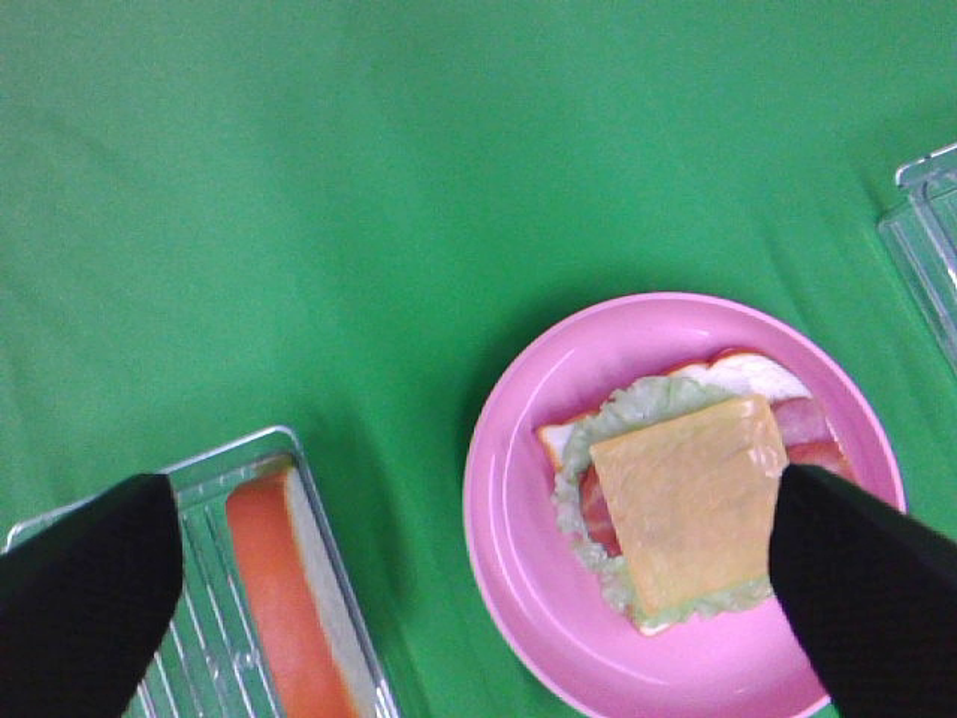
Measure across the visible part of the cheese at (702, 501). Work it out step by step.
Actual size ≈ 8.1 cm
Opposite edges: (676, 418), (731, 589)
Size in pixels = √((731 − 676)² + (589 − 418)²) = 180 px
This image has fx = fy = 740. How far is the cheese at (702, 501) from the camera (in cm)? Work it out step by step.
Distance from the camera = focal length × actual size ÷ size in pixels = 740 × 8.1 ÷ 180 = 33.3 cm
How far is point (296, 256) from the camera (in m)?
0.394
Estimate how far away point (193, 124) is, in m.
0.404
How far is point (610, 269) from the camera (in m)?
0.399
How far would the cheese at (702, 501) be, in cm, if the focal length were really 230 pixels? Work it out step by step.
Distance from the camera = focal length × actual size ÷ size in pixels = 230 × 8.1 ÷ 180 = 10.3 cm
